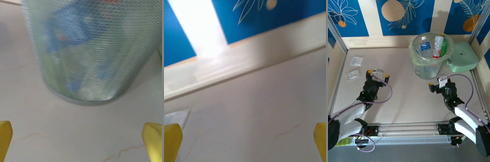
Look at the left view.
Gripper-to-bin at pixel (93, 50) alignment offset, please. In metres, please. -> 0.017 right; 0.036 up
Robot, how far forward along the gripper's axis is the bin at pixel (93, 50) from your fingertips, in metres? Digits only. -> 0.078
